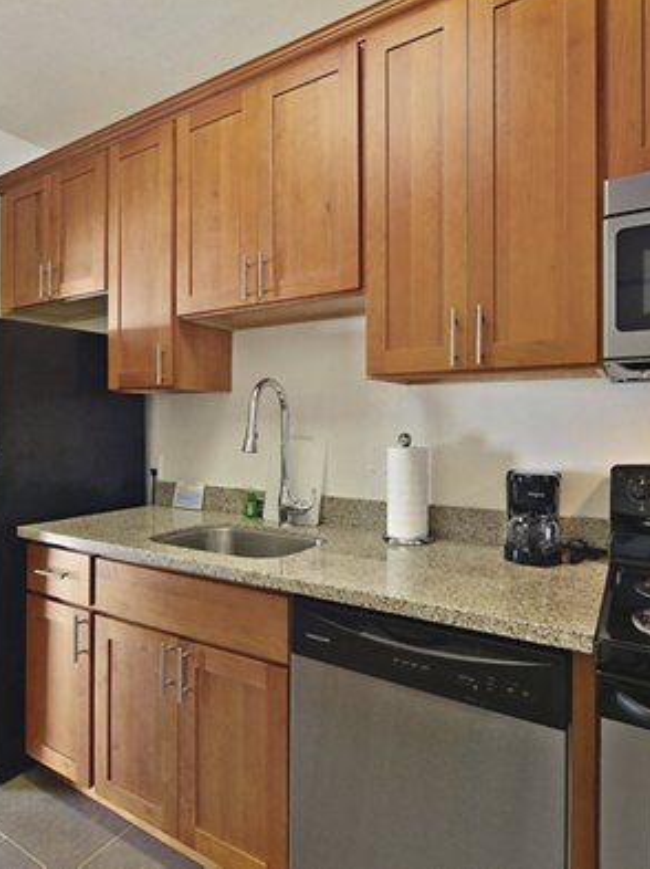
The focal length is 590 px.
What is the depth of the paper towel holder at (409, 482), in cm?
178.9
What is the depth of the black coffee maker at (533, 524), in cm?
157.1
